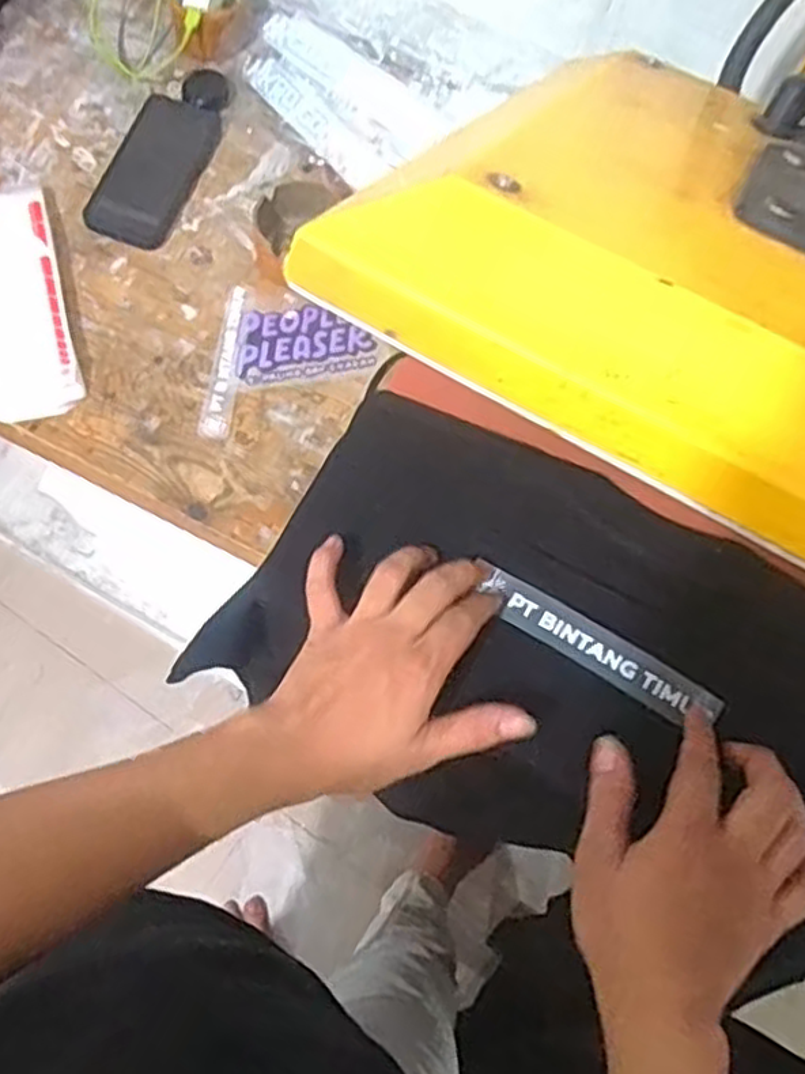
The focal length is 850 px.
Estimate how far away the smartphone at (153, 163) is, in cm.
84.4
